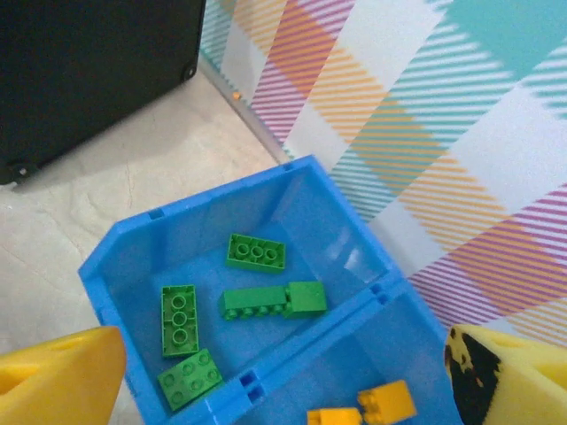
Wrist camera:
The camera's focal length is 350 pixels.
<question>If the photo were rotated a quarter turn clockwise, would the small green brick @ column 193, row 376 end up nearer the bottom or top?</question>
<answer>top</answer>
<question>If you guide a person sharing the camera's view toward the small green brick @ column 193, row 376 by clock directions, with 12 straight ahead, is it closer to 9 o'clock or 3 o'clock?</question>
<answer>9 o'clock</answer>
